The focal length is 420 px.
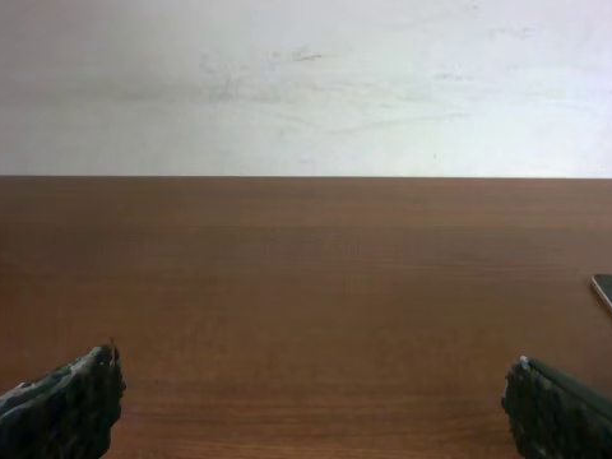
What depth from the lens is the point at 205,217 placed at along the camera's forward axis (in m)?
0.526

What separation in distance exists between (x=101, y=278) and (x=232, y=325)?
162 millimetres

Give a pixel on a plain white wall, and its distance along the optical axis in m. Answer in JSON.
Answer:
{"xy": [321, 77], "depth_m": 0.553}

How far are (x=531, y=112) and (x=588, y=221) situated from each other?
16.6 centimetres

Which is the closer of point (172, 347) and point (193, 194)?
point (172, 347)

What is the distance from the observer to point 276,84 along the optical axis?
563 millimetres

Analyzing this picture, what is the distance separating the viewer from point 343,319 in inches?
14.06

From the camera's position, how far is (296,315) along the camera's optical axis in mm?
364

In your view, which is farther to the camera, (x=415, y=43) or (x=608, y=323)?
(x=415, y=43)

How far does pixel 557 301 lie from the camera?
365 mm

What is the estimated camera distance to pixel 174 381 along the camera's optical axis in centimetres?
30.7

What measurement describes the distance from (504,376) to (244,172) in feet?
1.495

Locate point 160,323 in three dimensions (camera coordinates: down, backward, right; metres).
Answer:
(0.081, -0.362, -0.126)

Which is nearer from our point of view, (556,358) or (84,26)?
(556,358)

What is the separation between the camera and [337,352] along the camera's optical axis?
1.068 feet

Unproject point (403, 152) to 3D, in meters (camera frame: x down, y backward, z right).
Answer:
(-0.112, -0.595, 0.142)

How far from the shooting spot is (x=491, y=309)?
360 mm

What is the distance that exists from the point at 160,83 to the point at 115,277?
291mm
